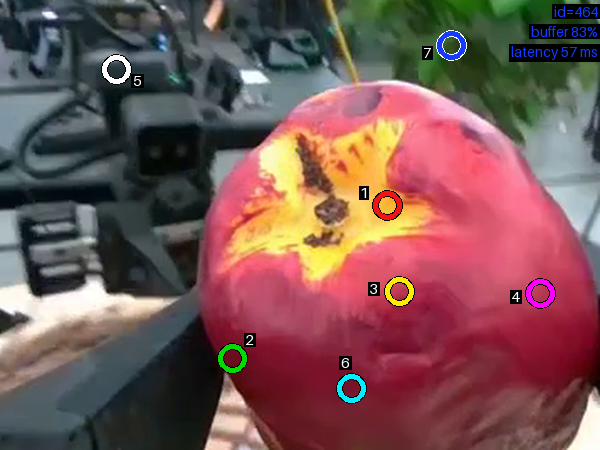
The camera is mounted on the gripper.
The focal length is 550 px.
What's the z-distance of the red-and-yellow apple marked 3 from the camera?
0.073m
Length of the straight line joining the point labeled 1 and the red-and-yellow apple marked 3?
0.014m
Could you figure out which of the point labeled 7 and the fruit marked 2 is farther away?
the point labeled 7
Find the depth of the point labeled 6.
0.075m
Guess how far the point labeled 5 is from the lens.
0.393m
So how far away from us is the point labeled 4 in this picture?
0.077m
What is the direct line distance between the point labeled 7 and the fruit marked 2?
0.383m
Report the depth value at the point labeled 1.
0.080m
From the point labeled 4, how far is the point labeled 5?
0.374m
